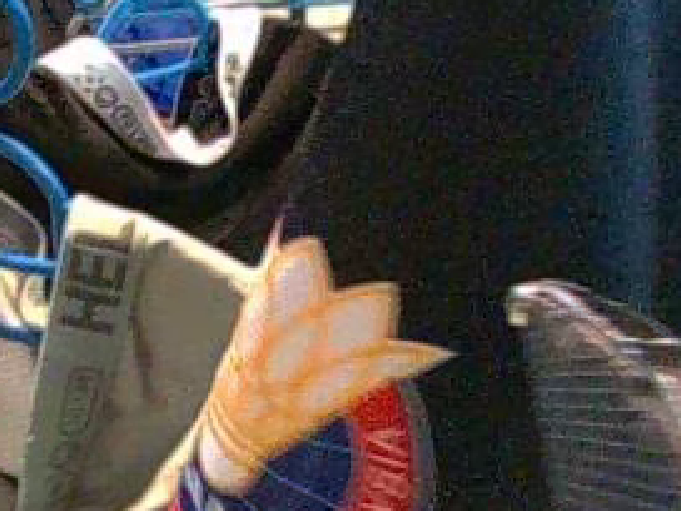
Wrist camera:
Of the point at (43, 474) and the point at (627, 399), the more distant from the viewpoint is the point at (43, 474).
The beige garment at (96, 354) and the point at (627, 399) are 0.300 metres apart.
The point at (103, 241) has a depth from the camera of 0.358 metres.
